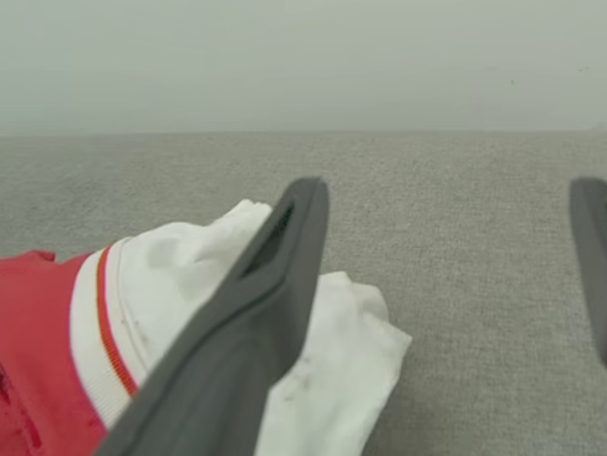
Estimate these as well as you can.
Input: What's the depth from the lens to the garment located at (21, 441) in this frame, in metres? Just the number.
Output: 0.229
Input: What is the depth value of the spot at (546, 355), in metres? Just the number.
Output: 0.261
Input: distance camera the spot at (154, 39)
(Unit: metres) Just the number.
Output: 0.696
